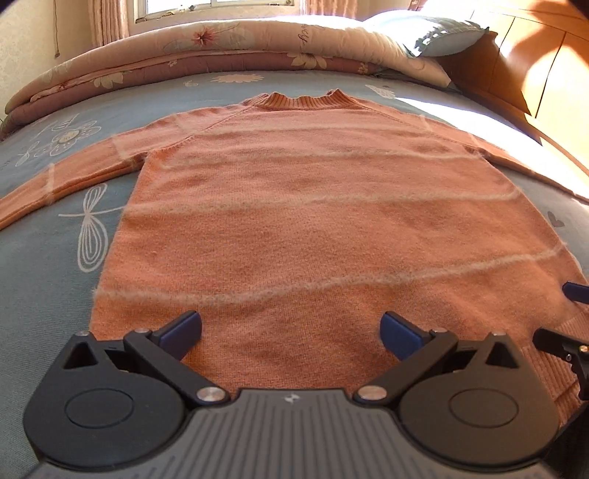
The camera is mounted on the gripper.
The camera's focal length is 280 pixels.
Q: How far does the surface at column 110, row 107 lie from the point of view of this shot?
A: 536 mm
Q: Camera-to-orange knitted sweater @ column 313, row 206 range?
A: 228 mm
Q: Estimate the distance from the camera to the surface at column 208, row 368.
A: 132 mm
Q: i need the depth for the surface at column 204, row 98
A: 501 mm
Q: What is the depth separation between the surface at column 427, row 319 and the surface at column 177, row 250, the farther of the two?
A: 35 mm
